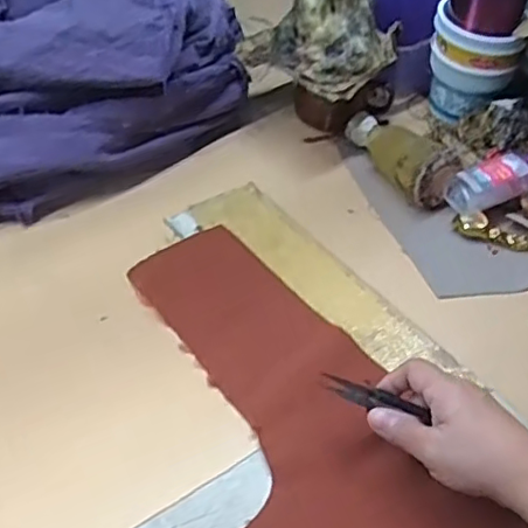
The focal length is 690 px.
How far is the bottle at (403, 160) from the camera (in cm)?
66.0
